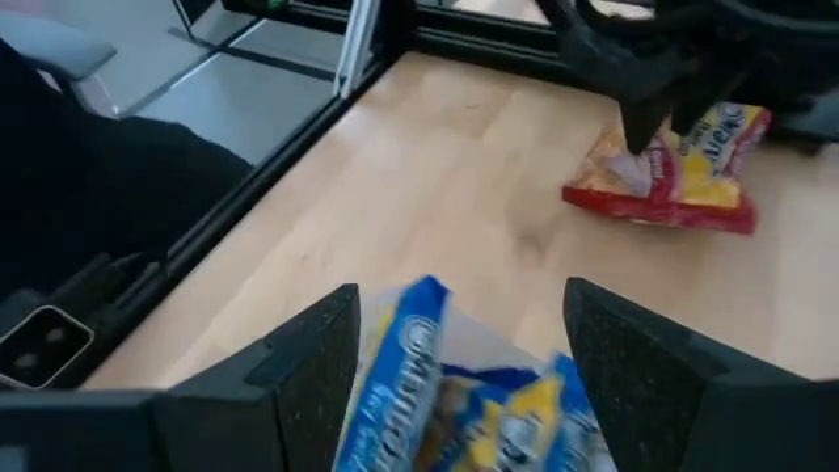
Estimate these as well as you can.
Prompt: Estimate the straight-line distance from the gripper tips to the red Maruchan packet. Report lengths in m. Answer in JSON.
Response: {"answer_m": 0.243}

